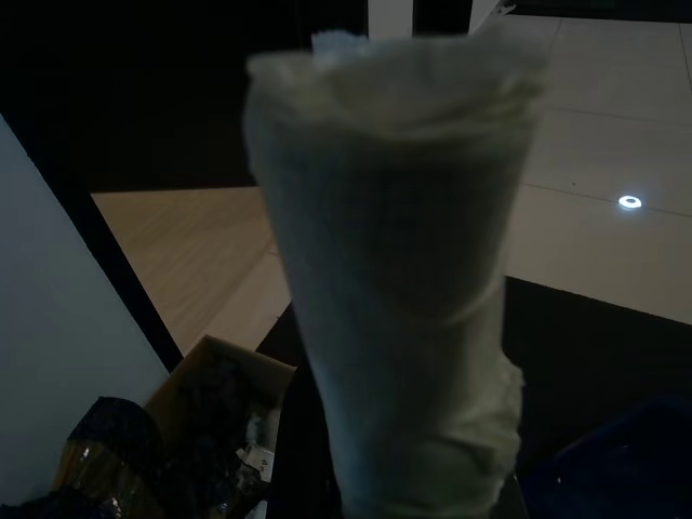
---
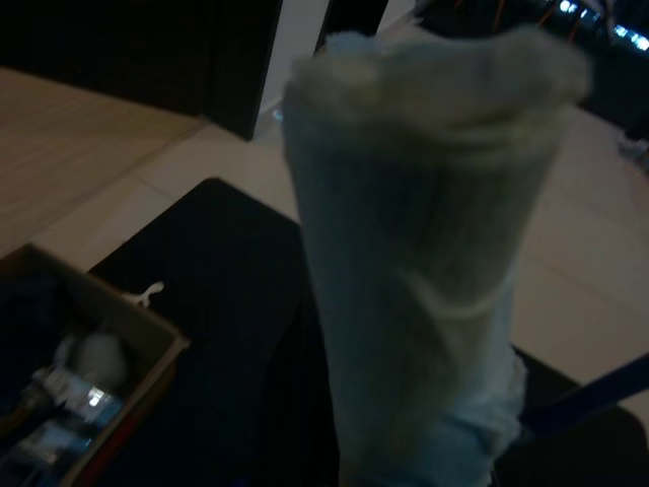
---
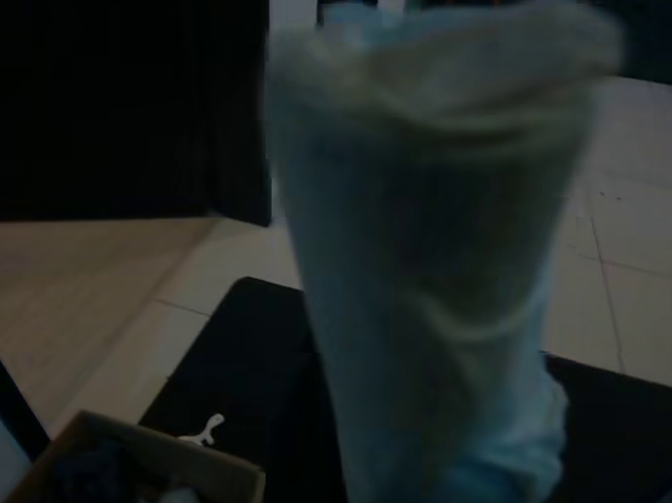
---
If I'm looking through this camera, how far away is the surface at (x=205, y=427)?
About 957 millimeters
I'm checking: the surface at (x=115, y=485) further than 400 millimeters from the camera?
Yes
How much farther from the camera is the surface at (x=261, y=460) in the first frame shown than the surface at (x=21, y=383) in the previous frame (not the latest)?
153 millimeters
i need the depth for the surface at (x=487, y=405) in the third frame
About 67 millimeters
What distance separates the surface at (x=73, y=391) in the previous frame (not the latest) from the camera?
About 639 millimeters
